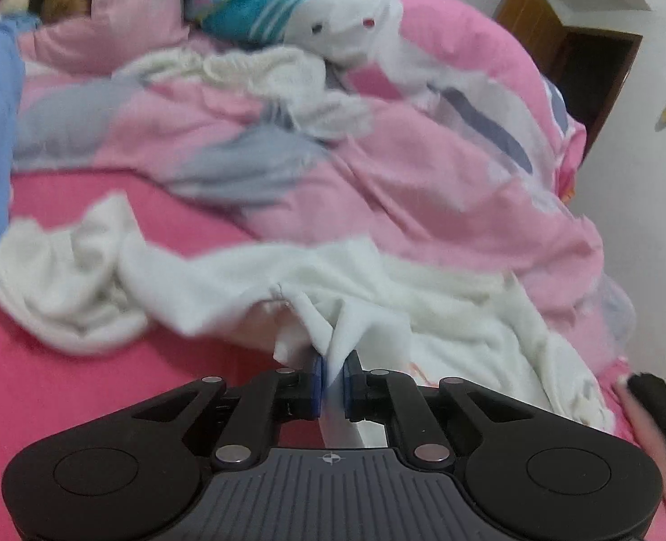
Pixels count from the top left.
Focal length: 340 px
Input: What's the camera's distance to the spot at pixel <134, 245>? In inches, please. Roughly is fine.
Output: 8in
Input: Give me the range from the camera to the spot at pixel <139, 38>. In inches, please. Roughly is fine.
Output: 16in
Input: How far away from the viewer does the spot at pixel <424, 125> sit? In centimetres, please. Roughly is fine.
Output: 41cm
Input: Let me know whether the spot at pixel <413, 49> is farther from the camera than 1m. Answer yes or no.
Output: No
